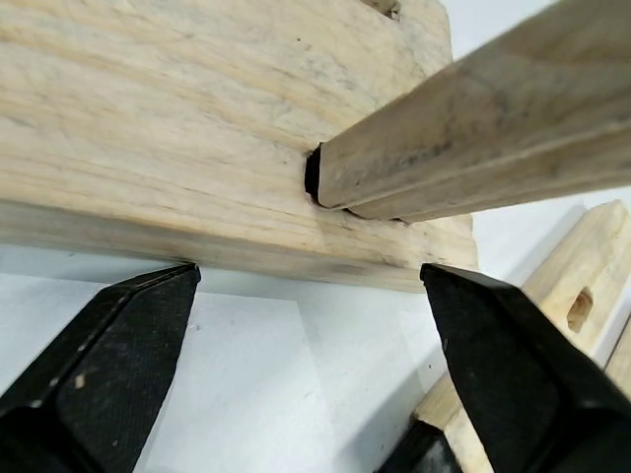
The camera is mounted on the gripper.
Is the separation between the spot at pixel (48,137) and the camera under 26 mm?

nope

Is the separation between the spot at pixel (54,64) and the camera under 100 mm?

yep

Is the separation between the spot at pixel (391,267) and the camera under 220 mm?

yep

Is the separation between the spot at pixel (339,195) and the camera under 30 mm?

nope

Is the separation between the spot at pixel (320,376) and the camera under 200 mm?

yep

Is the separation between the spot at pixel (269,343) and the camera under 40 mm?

nope

